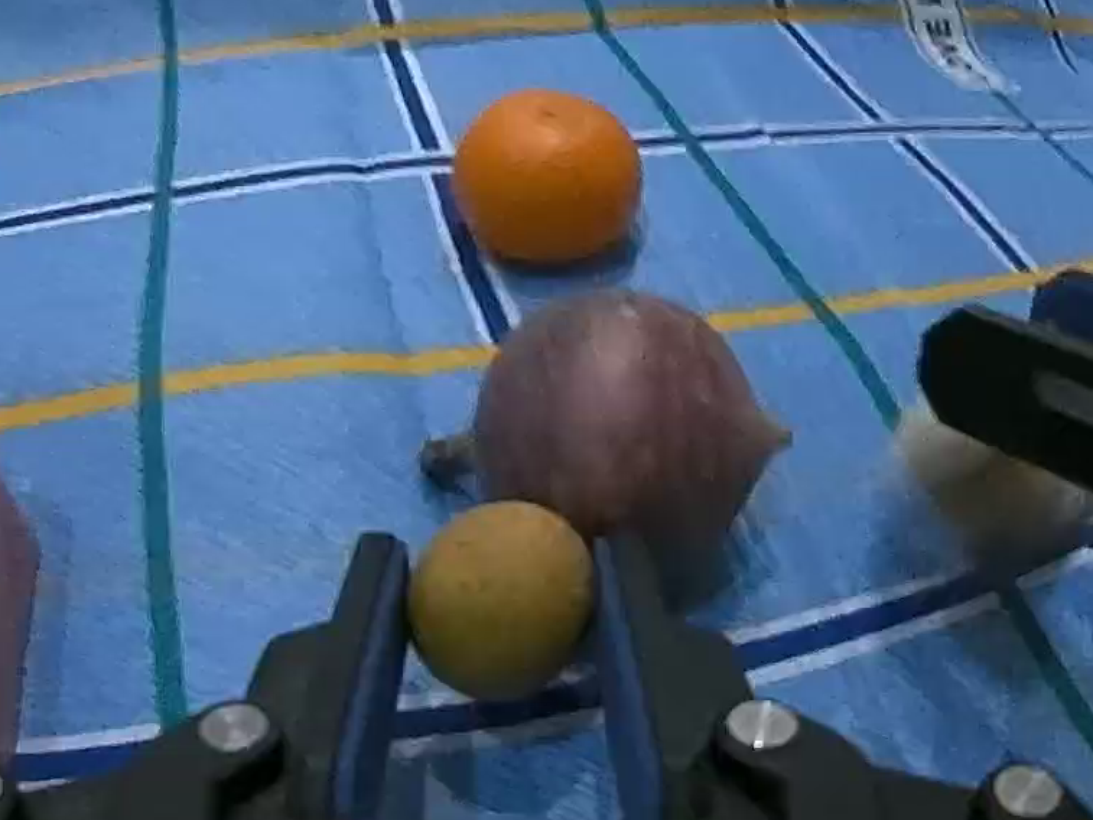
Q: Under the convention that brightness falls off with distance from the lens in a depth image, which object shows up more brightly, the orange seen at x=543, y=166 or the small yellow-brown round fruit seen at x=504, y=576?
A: the small yellow-brown round fruit
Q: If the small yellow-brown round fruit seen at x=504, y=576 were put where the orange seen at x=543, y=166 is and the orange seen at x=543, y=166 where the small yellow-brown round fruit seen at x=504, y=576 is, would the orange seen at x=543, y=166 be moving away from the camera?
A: no
